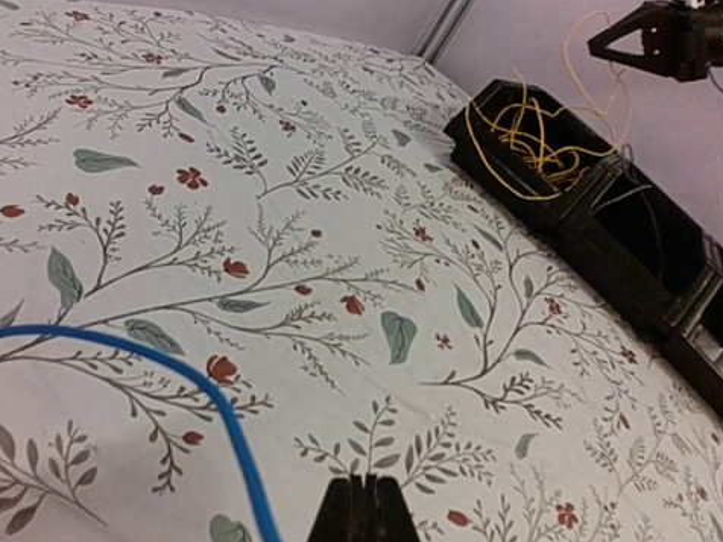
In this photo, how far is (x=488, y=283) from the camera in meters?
0.31

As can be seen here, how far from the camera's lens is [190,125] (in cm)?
27.6

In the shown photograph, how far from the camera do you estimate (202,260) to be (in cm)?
21.0

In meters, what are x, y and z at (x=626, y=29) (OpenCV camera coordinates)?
(0.246, -0.218, 0.398)

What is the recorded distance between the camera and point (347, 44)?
21.79 inches

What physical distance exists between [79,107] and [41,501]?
20.3 cm

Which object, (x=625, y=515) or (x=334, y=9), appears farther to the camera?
(x=334, y=9)

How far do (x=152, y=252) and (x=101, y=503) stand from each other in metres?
0.10

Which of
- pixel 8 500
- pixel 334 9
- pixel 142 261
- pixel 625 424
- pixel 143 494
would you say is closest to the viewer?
pixel 8 500

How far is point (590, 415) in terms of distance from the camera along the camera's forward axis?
26.5cm

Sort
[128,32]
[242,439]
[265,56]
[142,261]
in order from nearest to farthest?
[242,439] < [142,261] < [128,32] < [265,56]

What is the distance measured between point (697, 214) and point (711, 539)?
44.3 cm

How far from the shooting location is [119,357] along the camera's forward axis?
0.16m

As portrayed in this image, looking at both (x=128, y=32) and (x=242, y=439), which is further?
(x=128, y=32)

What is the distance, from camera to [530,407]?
245mm

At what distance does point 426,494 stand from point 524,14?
66.5 centimetres

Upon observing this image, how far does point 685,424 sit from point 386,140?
31.4cm

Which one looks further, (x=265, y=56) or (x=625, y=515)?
(x=265, y=56)

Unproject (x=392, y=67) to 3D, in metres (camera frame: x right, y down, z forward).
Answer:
(0.037, -0.237, 0.571)

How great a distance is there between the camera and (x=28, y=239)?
167 mm

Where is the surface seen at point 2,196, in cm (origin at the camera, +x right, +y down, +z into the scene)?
(-14.4, -2.7, 17.2)

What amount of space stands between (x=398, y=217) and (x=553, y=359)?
12.7cm

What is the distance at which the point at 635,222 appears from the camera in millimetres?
481
